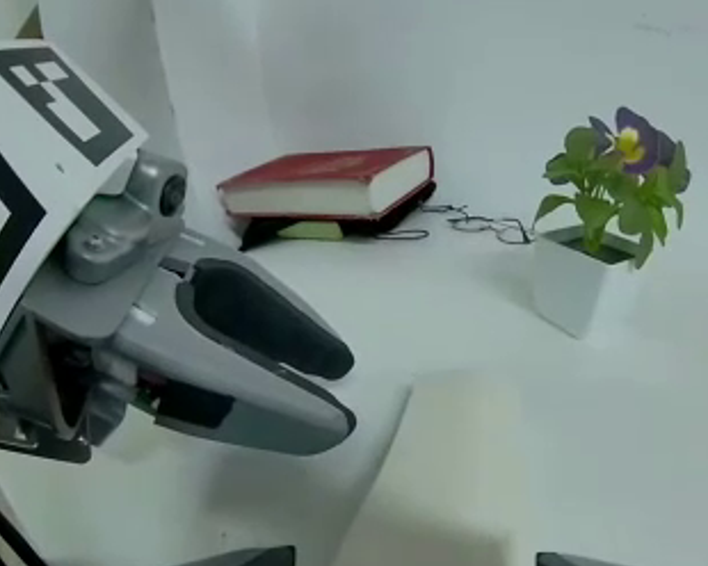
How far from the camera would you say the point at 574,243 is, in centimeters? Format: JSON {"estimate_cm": 22.4}
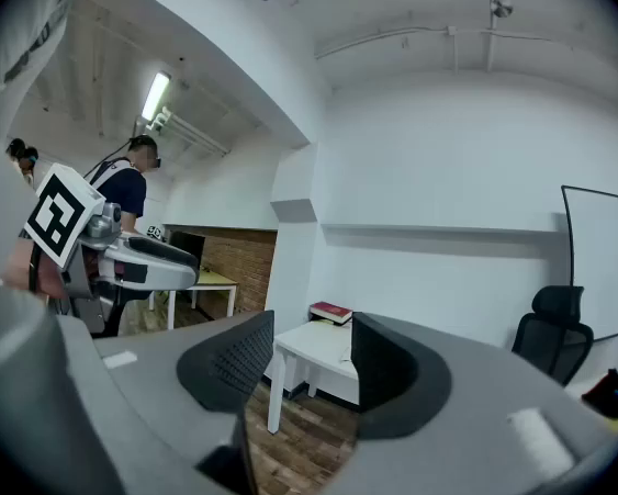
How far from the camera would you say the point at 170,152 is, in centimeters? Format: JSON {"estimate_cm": 291.0}
